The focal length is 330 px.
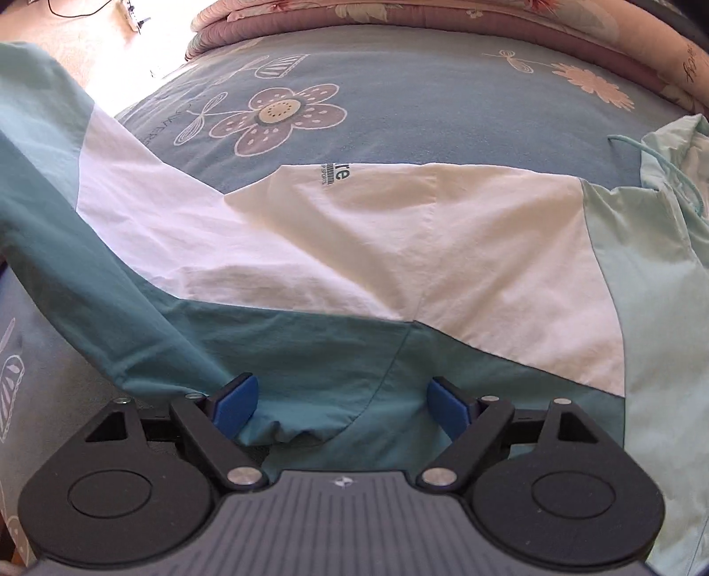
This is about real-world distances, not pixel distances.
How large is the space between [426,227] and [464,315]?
0.180ft

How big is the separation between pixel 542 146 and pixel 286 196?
0.737 ft

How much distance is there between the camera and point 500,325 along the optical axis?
145 millimetres

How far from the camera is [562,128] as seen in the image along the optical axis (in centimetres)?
24.2

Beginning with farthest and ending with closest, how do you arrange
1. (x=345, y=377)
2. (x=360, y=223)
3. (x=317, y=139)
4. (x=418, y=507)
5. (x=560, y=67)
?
(x=560, y=67) > (x=317, y=139) > (x=360, y=223) > (x=345, y=377) > (x=418, y=507)

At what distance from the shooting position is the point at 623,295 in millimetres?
142

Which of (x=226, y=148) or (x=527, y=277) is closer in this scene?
(x=527, y=277)

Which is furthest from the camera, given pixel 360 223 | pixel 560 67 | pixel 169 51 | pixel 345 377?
pixel 169 51

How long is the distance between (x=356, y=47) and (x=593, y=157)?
42.9 cm

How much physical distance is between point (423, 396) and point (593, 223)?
0.570 ft

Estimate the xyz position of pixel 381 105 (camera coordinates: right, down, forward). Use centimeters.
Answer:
(3.9, -20.8, 29.7)

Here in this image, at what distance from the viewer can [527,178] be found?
7.46 inches

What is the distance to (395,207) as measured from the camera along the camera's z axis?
18.8 centimetres

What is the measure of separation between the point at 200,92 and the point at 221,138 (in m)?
0.246

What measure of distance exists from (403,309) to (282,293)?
0.192ft

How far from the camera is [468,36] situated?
0.441 meters

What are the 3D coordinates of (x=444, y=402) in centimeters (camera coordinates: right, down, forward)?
(3.6, 3.4, 11.1)

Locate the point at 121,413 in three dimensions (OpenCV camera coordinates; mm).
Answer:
(-62, 30, 73)

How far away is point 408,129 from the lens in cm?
26.4

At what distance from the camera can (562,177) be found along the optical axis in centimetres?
18.7

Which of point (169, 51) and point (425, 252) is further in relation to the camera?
point (169, 51)

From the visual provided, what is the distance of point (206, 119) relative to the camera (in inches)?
14.52

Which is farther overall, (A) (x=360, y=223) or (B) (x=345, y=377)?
(A) (x=360, y=223)
